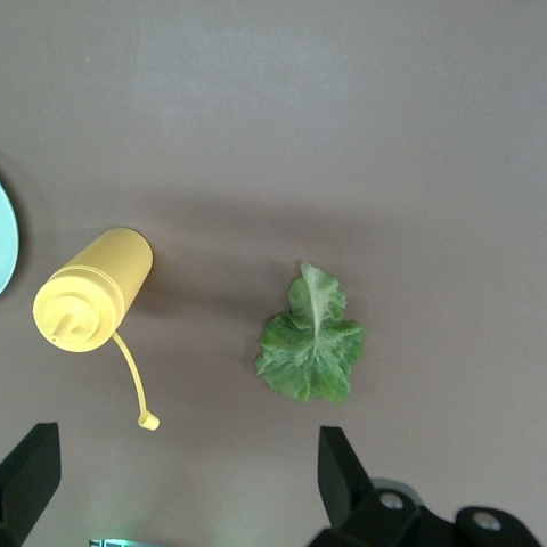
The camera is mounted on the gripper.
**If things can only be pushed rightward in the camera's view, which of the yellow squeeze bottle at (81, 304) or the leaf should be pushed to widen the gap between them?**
the leaf

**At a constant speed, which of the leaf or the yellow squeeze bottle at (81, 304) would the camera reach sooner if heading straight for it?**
the yellow squeeze bottle

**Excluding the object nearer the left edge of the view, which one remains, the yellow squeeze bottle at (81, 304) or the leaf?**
the leaf

